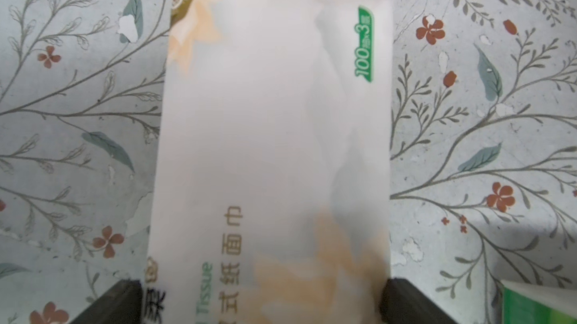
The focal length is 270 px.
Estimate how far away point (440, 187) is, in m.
0.144
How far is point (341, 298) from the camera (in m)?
0.087
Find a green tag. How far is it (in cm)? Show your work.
Location: (363, 52)
Endpoints: (363, 77), (364, 7)
Size in pixels = sqrt((364 - 363)^2 + (77 - 7)^2) = 70 px
True size: about 2.4 cm
Distance = focal length * true size / size in pixels = 270 * 2.4 / 70 = 9.3 cm
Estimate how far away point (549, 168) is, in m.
0.145
